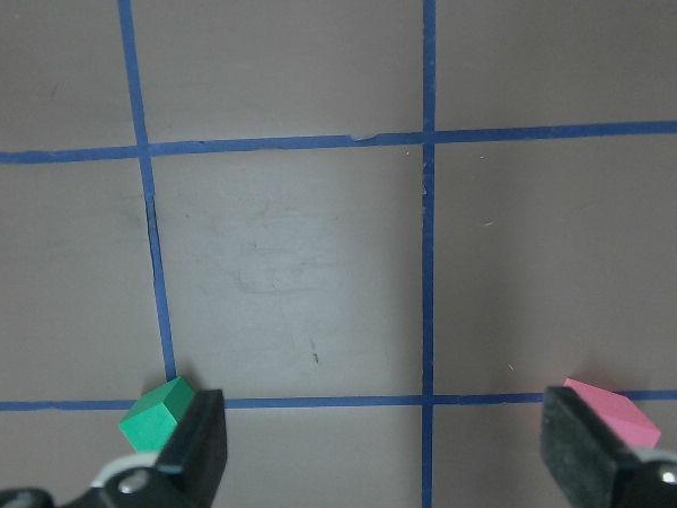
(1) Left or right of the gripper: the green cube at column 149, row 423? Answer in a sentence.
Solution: The lateral correction needed for the green cube at column 149, row 423 is to the left.
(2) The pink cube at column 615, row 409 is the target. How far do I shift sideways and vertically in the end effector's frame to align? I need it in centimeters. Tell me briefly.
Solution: You'd move 20.9 cm right and 13.5 cm down.
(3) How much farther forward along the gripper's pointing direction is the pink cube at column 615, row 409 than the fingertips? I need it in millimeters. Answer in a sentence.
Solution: Depth-wise, along the approach, the pink cube at column 615, row 409 lies in front of the fingers by 266 mm.
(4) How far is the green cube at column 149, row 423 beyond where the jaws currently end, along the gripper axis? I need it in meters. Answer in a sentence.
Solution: In the pointing direction, the distance still to close between the jaws and the green cube at column 149, row 423 is 0.259 m.
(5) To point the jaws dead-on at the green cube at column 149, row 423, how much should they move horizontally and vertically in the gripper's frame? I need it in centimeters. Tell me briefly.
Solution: Move the gripper 18.3 cm left and 14.9 cm down.
